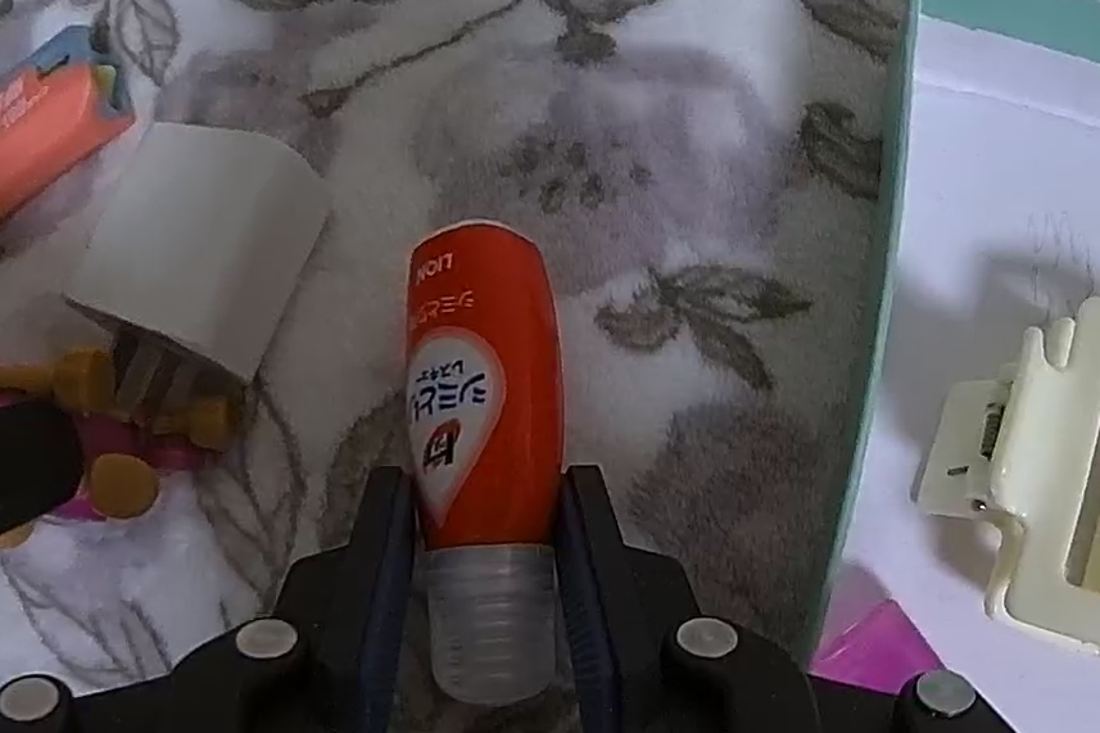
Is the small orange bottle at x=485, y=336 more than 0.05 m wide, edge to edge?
no
